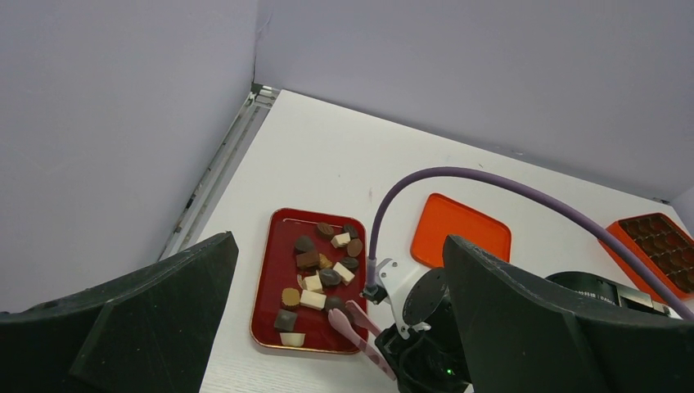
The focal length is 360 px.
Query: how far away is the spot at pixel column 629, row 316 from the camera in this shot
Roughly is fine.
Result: 3 inches
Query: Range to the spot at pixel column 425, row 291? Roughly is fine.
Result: 11 inches
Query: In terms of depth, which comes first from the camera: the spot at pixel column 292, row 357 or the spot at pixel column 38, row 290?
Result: the spot at pixel column 38, row 290
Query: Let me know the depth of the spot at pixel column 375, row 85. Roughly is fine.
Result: 34 inches
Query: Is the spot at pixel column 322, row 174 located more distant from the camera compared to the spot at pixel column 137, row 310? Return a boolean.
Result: true
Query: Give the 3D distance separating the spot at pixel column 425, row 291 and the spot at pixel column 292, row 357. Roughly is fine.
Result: 11 inches
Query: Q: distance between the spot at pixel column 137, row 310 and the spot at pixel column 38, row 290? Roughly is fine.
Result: 14 inches
